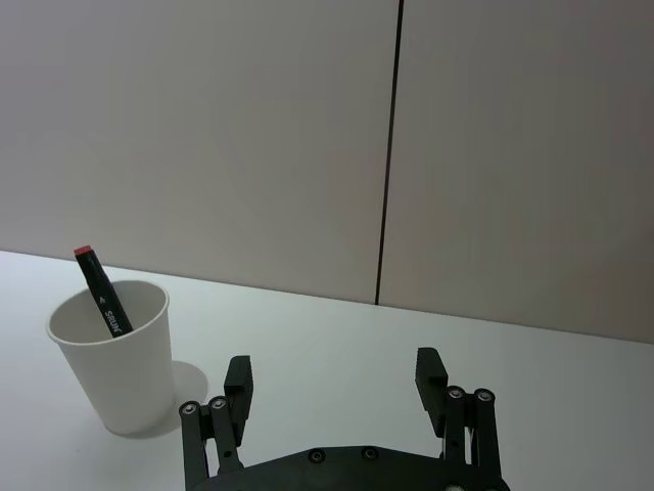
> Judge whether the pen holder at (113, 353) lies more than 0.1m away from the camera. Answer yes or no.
yes
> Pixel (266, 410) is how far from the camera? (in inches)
15.0
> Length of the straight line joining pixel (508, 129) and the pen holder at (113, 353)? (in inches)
15.6
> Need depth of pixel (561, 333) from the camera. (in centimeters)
47.6
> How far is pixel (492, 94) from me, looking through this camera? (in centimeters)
37.7
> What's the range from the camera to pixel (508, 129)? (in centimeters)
38.8
